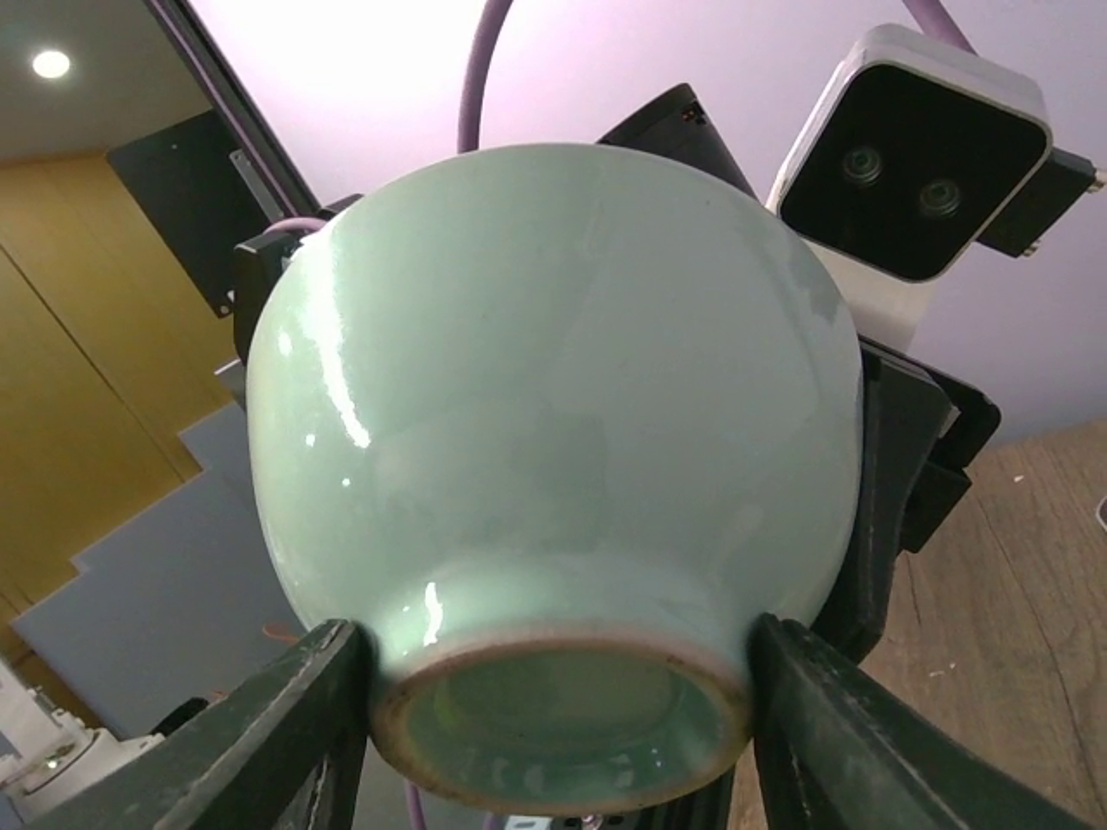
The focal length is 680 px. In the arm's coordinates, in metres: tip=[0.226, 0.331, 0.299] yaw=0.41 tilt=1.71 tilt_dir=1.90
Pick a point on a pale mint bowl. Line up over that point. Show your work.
Pale mint bowl: at (554, 396)
Spot straight below the gripper: (561, 658)
Error right in the picture ≈ 0.017 m
Error up in the picture ≈ -0.002 m
Picture right, in the arm's axes = (cos(yaw), sin(yaw)) = (cos(0.41), sin(0.41)) = (0.917, 0.399)
Picture up, in the arm's axes = (-sin(yaw), cos(yaw)) = (-0.399, 0.917)
Move = error right × picture right + error up × picture up = 0.017 × (0.917, 0.399) + (-0.002) × (-0.399, 0.917) = (0.016, 0.005) m
New position = tip + move = (0.226, 0.331) + (0.016, 0.005) = (0.242, 0.336) m
Length of the move = √(0.016² + 0.005²) = 0.017 m
Lined up before moving (within 0.02 m)? 0.017 < 0.02, so yes
